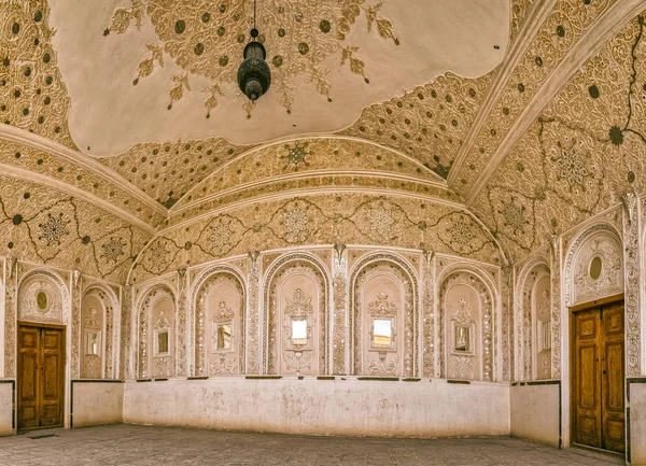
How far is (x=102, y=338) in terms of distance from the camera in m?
13.5

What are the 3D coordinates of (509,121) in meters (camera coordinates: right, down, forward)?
(2.64, -1.58, 9.02)

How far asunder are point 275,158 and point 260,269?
89.3 inches

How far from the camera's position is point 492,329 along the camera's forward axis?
1182 centimetres

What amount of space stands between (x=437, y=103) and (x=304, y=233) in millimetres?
3685

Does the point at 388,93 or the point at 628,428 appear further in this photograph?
the point at 388,93

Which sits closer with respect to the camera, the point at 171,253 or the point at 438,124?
the point at 438,124

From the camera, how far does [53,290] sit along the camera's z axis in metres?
12.4

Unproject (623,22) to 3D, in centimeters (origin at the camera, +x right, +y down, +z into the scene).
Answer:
(291, -204, 618)

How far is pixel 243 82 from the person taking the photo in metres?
8.49

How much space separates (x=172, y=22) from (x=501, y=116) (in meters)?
4.82

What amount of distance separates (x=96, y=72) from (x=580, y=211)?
23.6ft

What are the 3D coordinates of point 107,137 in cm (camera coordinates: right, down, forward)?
(-363, -161, 1074)

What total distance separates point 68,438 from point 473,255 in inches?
306

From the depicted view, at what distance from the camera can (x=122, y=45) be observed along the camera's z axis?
8.92 metres

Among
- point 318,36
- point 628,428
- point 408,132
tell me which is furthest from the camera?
point 408,132

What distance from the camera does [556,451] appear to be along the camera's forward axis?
893 centimetres

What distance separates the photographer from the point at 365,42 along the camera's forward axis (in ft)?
30.5

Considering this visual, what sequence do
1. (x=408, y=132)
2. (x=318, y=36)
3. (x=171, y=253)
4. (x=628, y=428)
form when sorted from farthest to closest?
(x=171, y=253)
(x=408, y=132)
(x=318, y=36)
(x=628, y=428)

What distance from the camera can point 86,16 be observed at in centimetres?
818

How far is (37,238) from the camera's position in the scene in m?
11.7

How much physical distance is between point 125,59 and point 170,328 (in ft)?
20.5
